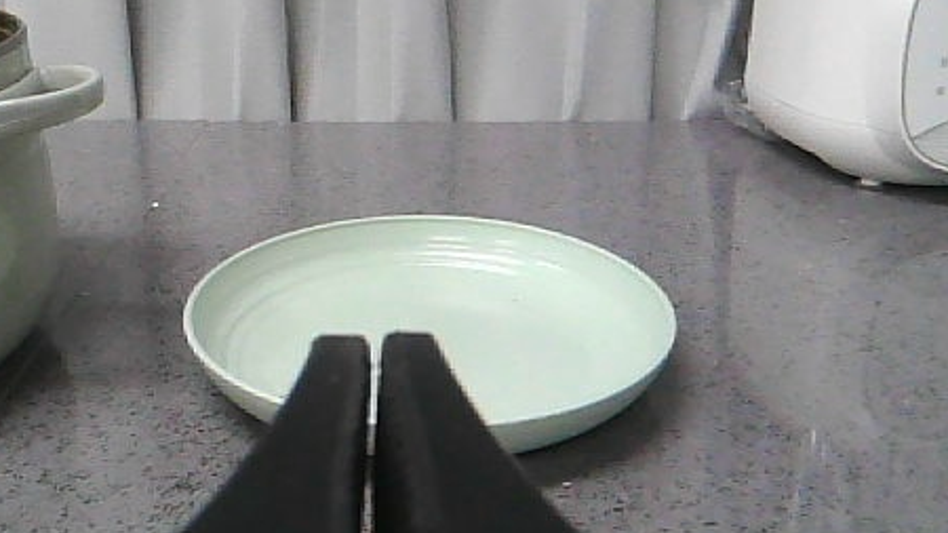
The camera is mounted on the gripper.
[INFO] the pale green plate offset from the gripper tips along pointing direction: 28 centimetres
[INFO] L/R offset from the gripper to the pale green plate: right: 8 centimetres
